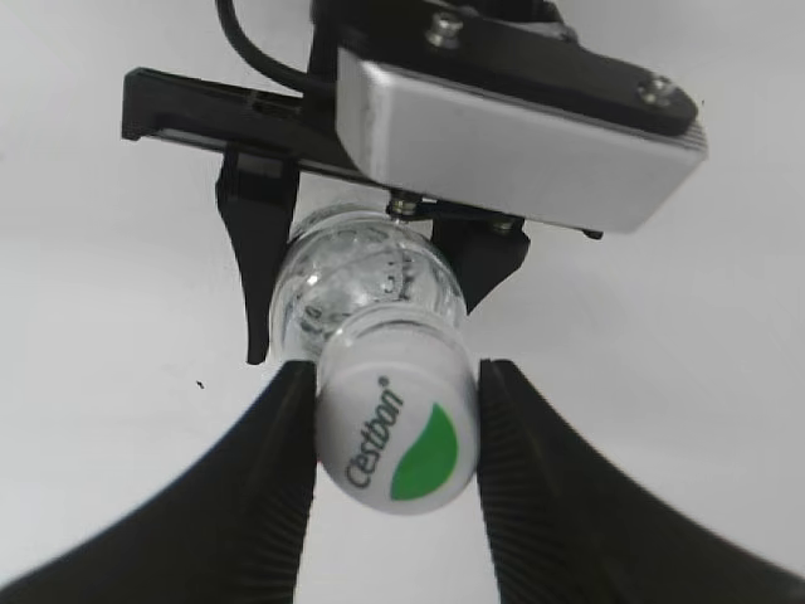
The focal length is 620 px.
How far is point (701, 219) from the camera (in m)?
0.299
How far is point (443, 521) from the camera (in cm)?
30.6
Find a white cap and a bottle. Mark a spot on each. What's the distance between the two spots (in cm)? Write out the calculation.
White cap: pixel (398, 439), depth ≈ 10.8 cm
Bottle: pixel (372, 264), depth ≈ 17.0 cm
Gap across the image ≈ 3.3 cm
Depth gap = 17.0 − 10.8 = 6.2 cm
Total distance = √(gap across the image² + depth gap²) = √(3.3² + 6.2²) = 7.0 cm
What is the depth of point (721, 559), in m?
0.061
